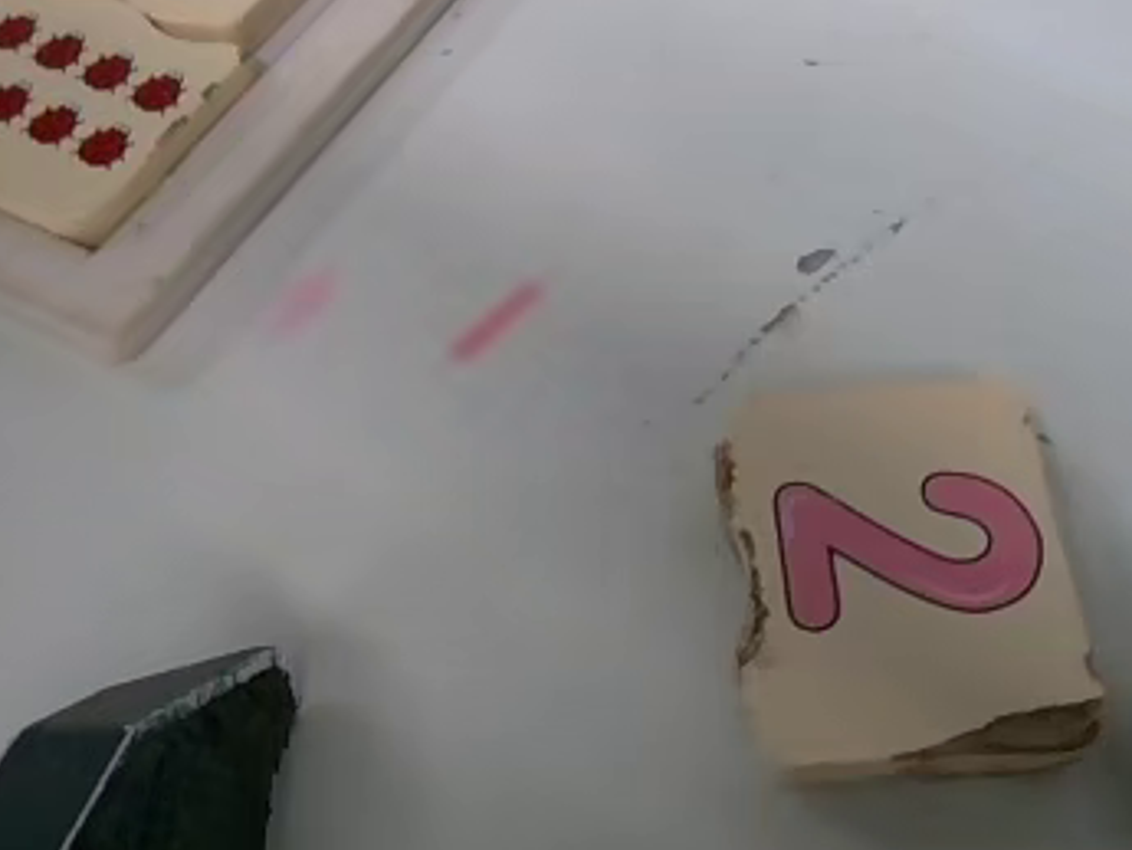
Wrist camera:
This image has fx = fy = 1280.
Looking at the tile near <913, 641> and the puzzle board near <44, 57>, what sits nearer the lens is the tile.
